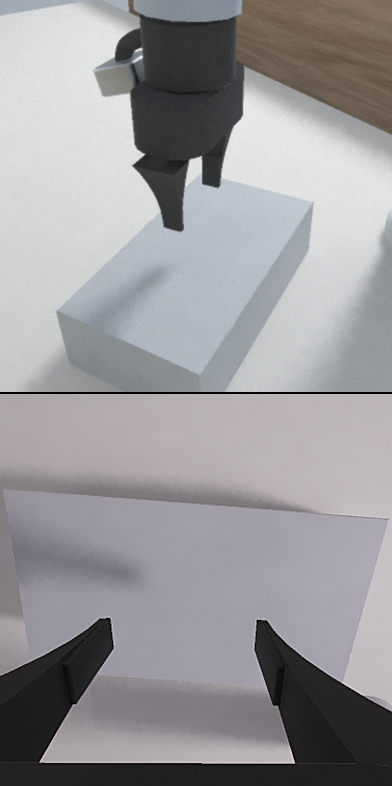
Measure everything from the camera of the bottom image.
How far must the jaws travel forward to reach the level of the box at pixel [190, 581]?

roughly 4.6 centimetres

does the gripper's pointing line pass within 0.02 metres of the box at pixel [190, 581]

yes

